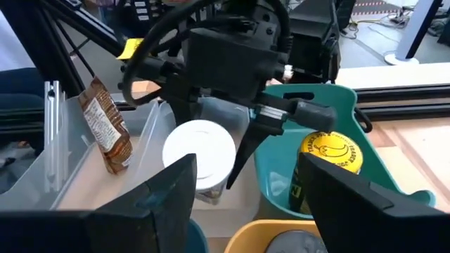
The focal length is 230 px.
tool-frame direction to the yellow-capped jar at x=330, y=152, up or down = down
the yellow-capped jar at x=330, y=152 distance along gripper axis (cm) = 6.7
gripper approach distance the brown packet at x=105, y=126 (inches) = 6.7
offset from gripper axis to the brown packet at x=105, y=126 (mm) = left 157, down 44
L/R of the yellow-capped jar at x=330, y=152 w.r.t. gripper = right
